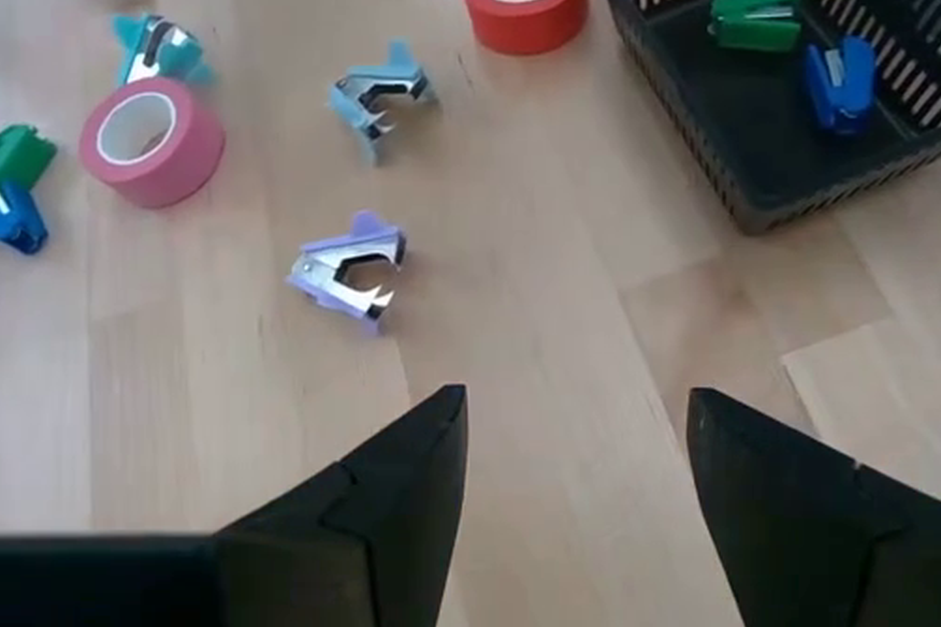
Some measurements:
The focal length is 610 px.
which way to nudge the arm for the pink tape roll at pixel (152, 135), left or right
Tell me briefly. Left!
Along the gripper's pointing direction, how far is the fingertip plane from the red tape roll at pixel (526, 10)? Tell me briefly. 222 mm along the approach axis.
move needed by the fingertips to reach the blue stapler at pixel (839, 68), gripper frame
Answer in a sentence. It needs 122 mm to the right, 62 mm up and 181 mm forward.
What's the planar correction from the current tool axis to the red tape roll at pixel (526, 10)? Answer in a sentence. To center the red tape roll at pixel (526, 10) on the tool axis, the gripper moves 11 mm to the left and 88 mm up.
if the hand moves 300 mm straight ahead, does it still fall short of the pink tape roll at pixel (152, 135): no
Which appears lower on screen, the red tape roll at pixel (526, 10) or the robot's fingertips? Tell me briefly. The robot's fingertips are lower in the image.
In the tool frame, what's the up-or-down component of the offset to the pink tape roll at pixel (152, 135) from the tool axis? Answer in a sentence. Move 31 mm up.
